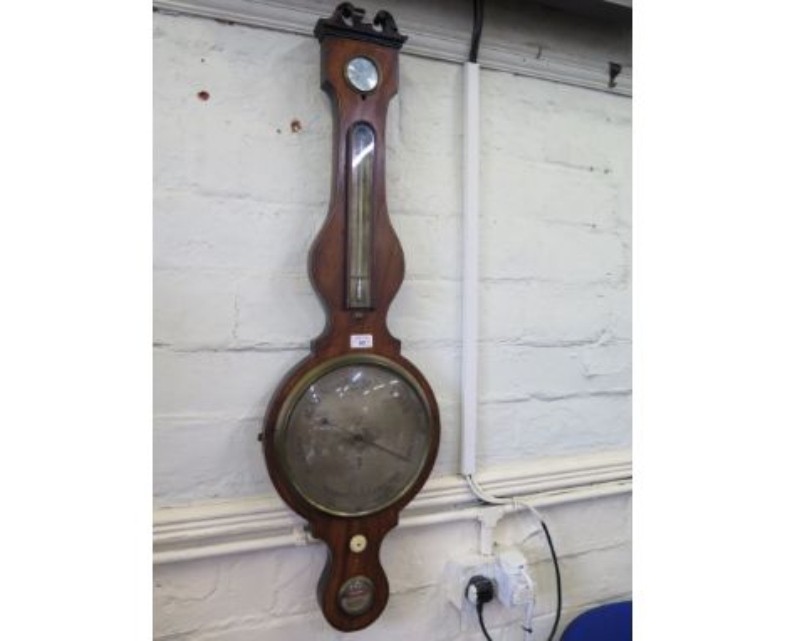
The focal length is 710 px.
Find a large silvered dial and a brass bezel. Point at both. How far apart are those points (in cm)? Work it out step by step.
Large silvered dial: at (356, 437), depth ≈ 113.6 cm
Brass bezel: at (317, 376), depth ≈ 111.2 cm
Offset in the image plane ≈ 11.5 cm
Depth offset = 113.6 − 111.2 = 2.4 cm
Distance = √(offset in the image plane² + depth offset²) = √(11.5² + 2.4²) = 11.7 cm
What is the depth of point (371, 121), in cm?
114.1
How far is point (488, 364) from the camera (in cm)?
131.9
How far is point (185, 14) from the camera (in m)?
1.105
